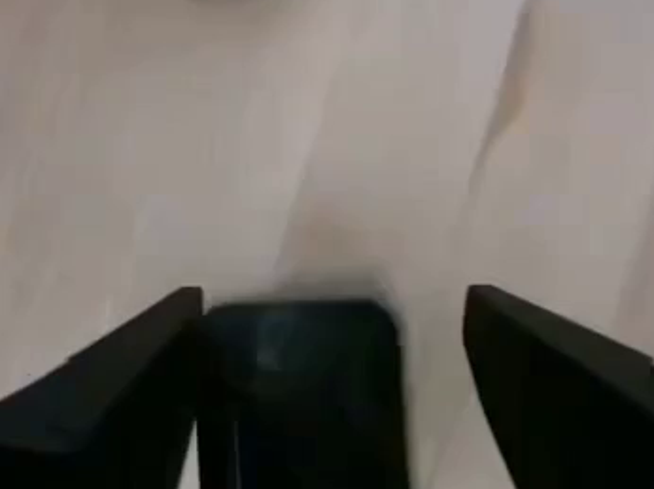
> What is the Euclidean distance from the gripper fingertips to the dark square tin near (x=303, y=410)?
1.1 inches from the fingertips.
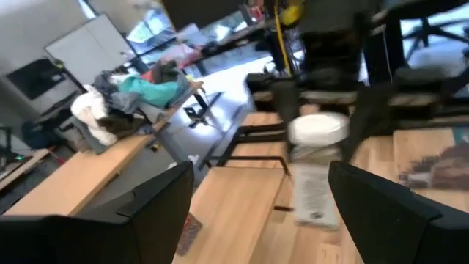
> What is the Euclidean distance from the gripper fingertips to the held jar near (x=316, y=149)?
4.2 inches from the fingertips.
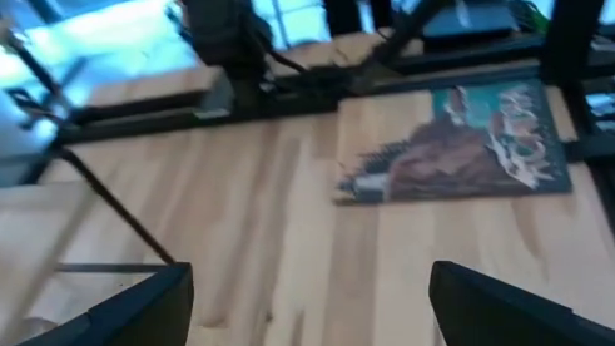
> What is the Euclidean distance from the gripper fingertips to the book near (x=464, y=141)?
15.4 inches from the fingertips.
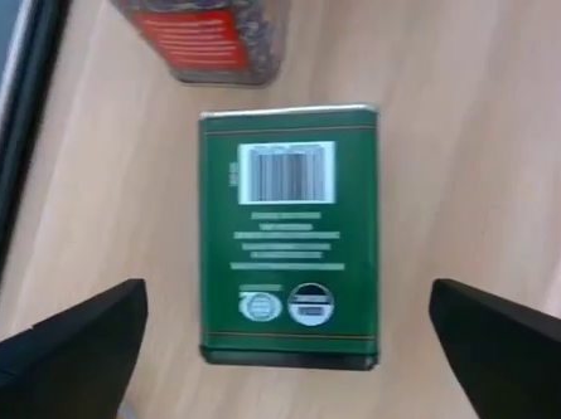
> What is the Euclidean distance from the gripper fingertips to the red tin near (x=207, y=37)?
3.1 inches from the fingertips.
